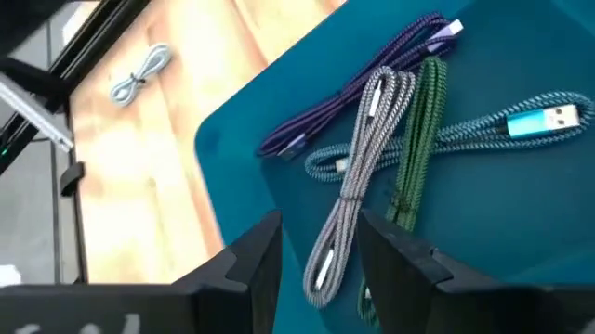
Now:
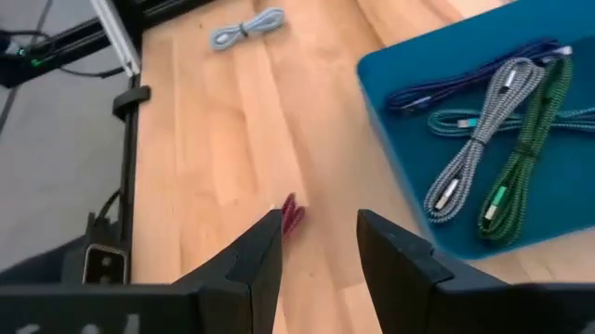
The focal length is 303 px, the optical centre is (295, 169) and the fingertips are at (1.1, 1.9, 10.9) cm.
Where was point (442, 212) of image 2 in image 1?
[320, 294]
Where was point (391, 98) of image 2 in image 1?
[266, 145]
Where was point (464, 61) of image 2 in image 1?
[341, 69]
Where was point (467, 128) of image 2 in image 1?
[344, 171]
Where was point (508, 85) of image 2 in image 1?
[372, 114]
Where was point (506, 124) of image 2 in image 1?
[385, 158]
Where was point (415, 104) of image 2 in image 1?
[290, 146]
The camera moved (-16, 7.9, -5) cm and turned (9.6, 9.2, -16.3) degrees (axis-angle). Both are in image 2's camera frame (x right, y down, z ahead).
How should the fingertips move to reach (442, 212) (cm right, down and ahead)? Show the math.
Same point in image 1: (320, 294)
Lens distortion: small
With the camera's turn undone = (320, 294) rotated by (-9.6, -9.2, 16.3) degrees = (224, 355)
Shift in x = 224 - 442 = -218 px
Pixels from centre = 224 - 295 = -71 px
Depth = (focal length · move right - pixels from centre · move ahead) / shift = (303 · (-16) - (-71) · (-5)) / (-218) = (-4848 - 355) / (-218) = -5203 / (-218) = 23.9 cm
Right of the camera ≈ 11.7 cm
Down from the camera ≈ 3.5 cm
Offset = (right, down, depth) - fingertips = (11.7, 3.5, 23.9) - (1.1, 1.9, 10.9) = (10.6, 1.6, 13.0) cm
Would the fingertips close on that exact spot? no
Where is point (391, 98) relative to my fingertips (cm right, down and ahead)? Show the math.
Same point in image 1: (266, 145)
Lens distortion: small
With the camera's turn undone = (266, 145) rotated by (-9.6, -9.2, 16.3) degrees = (217, 181)
Shift in x = 217 - 391 = -174 px
Pixels from centre = 217 - 295 = -78 px
Depth = (focal length · move right - pixels from centre · move ahead) / shift = (303 · (-16) - (-78) · (-5)) / (-174) = (-4848 - 390) / (-174) = -5238 / (-174) = 30.1 cm
Right of the camera ≈ 9.7 cm
Down from the camera ≈ -7.0 cm
Offset = (right, down, depth) - fingertips = (9.7, -7.0, 30.1) - (1.1, 1.9, 10.9) = (8.6, -8.9, 19.2) cm
Would the fingertips close on that exact spot? no
